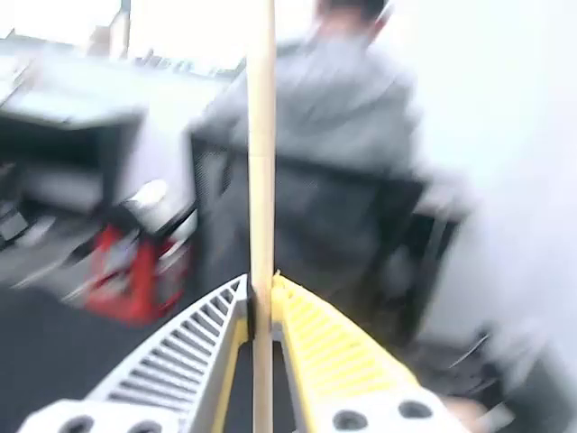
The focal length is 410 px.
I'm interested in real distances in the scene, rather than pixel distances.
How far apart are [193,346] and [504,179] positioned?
1.575m

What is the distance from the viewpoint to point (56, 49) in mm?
2008

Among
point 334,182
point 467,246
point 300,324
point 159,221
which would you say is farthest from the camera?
point 467,246

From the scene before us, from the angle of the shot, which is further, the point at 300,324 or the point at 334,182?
the point at 334,182

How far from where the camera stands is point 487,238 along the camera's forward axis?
149.6 centimetres

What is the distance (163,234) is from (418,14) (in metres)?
1.148

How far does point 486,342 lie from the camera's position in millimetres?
1518

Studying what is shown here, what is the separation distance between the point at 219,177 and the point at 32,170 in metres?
1.444

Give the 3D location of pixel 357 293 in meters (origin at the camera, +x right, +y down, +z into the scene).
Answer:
(0.164, 0.170, 0.848)

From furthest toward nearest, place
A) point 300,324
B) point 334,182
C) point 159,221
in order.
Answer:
point 159,221 > point 334,182 > point 300,324

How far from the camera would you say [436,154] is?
158.7 cm

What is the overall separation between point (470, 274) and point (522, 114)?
598mm

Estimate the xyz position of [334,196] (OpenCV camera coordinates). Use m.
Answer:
(0.106, -0.029, 0.765)

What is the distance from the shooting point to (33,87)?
2.045m

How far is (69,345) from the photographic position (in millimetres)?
502

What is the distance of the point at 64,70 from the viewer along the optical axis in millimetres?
2032

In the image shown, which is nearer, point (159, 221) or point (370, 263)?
point (370, 263)

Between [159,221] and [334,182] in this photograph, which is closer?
[334,182]

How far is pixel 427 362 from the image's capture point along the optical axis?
5.080 feet

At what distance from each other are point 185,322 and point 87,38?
7.453 feet

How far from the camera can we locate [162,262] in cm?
125.9

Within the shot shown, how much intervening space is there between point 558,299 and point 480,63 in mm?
822

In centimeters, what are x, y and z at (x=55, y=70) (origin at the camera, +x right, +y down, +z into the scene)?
(-110.2, -69.6, 203.1)
